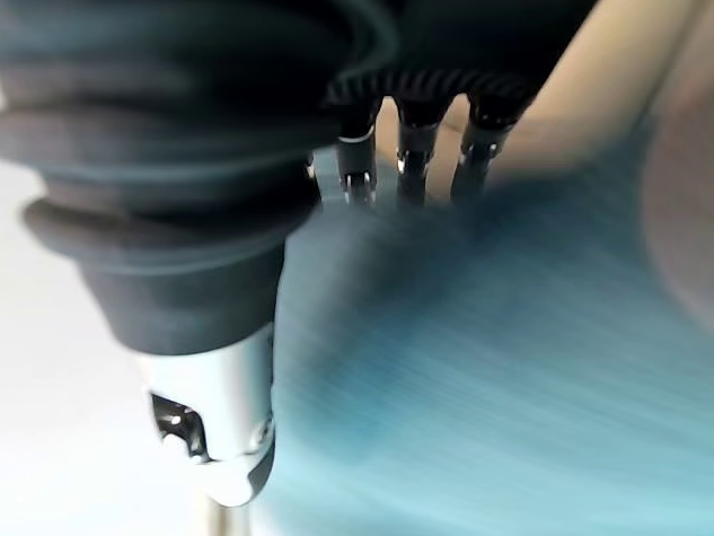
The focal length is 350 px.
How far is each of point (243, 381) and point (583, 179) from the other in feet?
0.593

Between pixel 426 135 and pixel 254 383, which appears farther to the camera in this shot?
pixel 426 135

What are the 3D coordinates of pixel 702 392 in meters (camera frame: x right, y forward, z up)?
(0.142, 0.149, -0.051)

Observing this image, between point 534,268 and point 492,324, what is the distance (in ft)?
0.106

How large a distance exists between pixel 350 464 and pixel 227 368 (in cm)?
11.6

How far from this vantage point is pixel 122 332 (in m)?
0.067

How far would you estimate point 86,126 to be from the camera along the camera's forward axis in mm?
42

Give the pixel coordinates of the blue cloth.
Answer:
[504,368]

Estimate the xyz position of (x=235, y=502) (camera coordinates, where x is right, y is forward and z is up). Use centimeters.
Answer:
(-3.8, 10.7, -7.4)

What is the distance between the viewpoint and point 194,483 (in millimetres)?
98

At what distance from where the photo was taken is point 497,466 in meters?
0.153

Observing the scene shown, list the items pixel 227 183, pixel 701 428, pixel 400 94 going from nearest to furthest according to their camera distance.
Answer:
pixel 227 183 → pixel 400 94 → pixel 701 428

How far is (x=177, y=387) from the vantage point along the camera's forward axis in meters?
0.077

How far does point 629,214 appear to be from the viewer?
17.1 centimetres

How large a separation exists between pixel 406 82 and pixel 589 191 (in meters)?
0.149

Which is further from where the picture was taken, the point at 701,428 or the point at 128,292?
the point at 701,428

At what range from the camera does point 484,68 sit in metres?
0.068

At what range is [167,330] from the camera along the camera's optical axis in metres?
0.065
